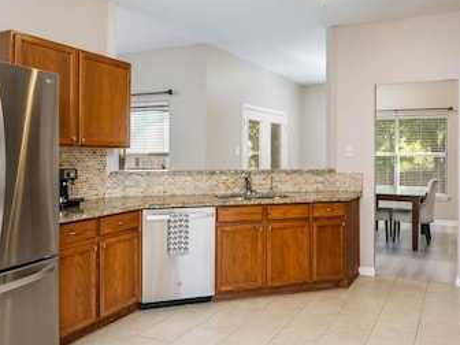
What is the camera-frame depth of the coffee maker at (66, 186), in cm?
327.7
